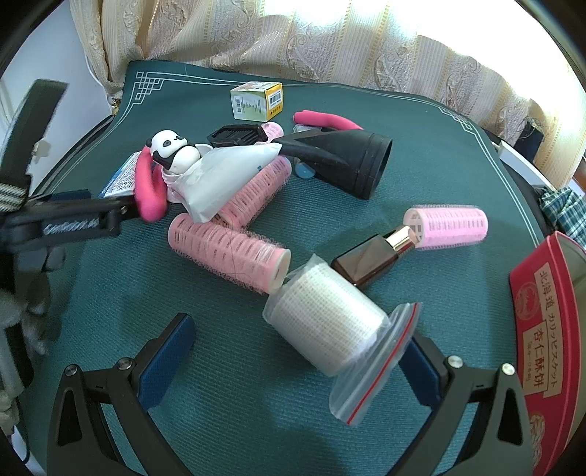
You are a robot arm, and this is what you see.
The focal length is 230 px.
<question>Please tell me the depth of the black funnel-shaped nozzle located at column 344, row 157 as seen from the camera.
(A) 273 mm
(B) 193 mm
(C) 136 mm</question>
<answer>(C)</answer>
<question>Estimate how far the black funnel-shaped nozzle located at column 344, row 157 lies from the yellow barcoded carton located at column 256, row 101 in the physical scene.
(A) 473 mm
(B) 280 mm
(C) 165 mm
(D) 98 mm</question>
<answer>(C)</answer>
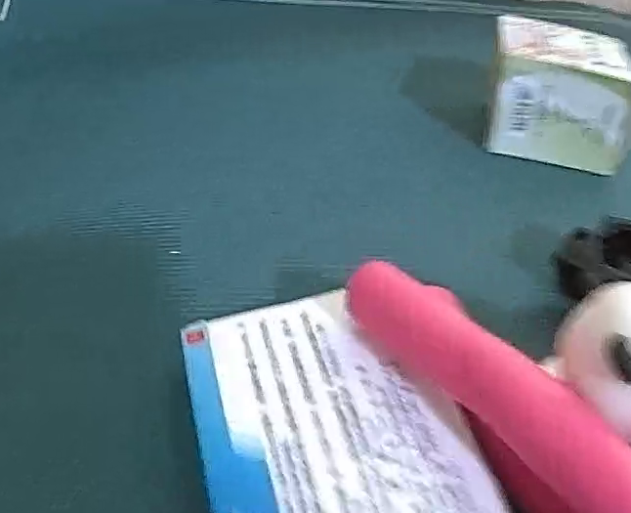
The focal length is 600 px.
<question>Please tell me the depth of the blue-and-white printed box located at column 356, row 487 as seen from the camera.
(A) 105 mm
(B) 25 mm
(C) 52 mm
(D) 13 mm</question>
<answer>(A)</answer>
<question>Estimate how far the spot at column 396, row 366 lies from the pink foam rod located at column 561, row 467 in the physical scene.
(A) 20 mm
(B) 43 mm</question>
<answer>(B)</answer>
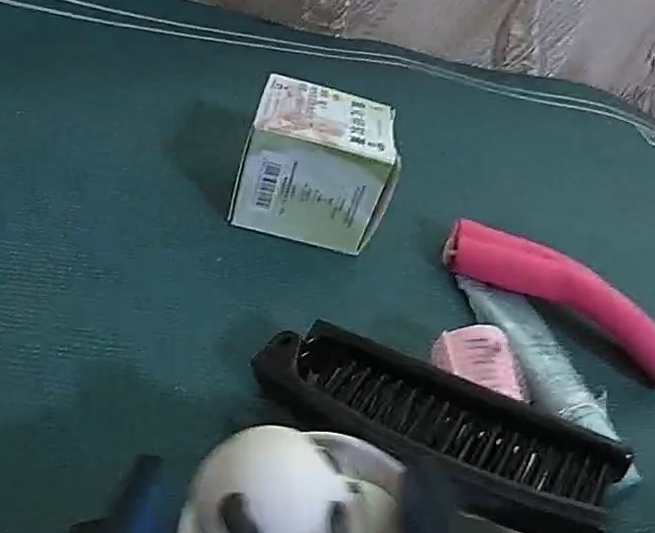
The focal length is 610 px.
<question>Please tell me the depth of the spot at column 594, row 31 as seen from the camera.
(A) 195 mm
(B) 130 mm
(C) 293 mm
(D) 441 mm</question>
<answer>(D)</answer>
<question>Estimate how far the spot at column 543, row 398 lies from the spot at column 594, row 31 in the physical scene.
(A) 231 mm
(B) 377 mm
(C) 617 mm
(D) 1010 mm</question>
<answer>(B)</answer>
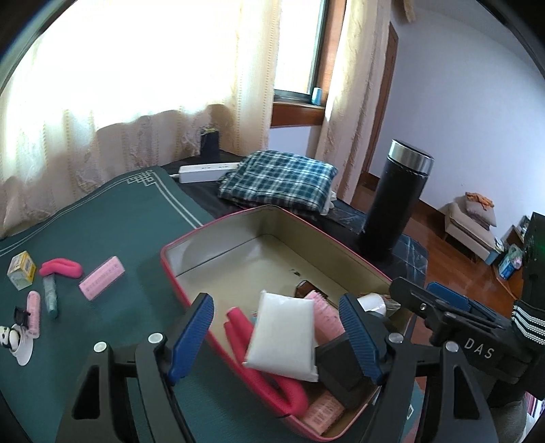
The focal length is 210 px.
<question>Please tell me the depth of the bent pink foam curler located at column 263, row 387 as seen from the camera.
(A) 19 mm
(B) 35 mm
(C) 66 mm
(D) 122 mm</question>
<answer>(D)</answer>
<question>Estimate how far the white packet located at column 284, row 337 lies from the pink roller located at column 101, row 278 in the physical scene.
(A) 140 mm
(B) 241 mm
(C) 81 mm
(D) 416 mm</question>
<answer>(B)</answer>
